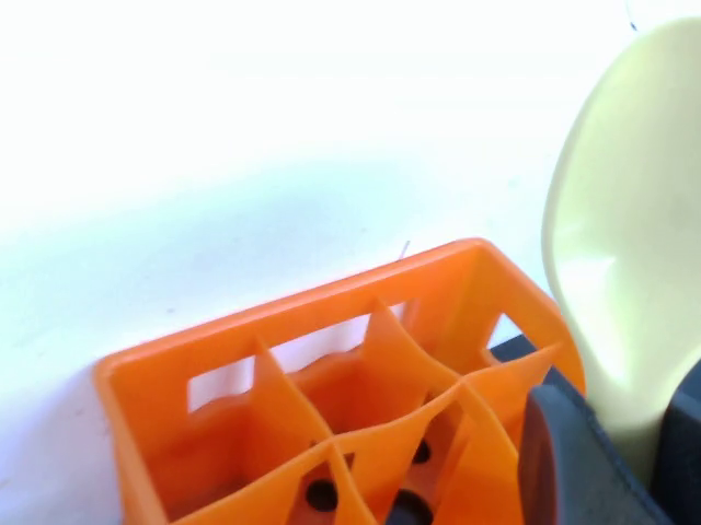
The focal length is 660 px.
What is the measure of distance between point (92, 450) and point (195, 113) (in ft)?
0.611

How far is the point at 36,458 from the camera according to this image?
1.023 feet

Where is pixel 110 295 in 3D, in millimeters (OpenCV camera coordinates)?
(-97, 10, 272)

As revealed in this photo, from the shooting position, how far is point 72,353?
0.928ft

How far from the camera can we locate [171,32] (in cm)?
21.2

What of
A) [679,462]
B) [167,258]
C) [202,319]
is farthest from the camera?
[202,319]

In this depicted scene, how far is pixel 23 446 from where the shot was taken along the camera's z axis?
302 mm

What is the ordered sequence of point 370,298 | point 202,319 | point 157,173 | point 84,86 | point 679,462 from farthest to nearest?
point 370,298 > point 202,319 > point 157,173 > point 84,86 > point 679,462

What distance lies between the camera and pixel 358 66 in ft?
0.857

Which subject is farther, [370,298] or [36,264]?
[370,298]

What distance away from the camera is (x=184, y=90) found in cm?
22.8

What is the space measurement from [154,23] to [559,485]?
0.603 ft

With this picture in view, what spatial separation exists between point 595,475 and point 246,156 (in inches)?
8.01

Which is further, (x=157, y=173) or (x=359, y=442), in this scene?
(x=359, y=442)

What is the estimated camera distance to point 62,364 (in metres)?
0.284

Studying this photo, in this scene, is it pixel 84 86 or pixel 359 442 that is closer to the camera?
pixel 84 86

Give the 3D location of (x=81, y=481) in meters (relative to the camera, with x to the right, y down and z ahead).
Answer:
(-0.135, 0.107, 0.340)

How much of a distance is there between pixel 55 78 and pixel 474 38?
17.0 centimetres

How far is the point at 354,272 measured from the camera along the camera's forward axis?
35.4cm

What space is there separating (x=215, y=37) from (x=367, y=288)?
16.6 cm

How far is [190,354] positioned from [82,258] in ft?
0.250

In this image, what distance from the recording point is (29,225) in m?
0.233

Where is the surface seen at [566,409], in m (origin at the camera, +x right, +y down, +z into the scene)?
(0.033, 0.021, 0.101)
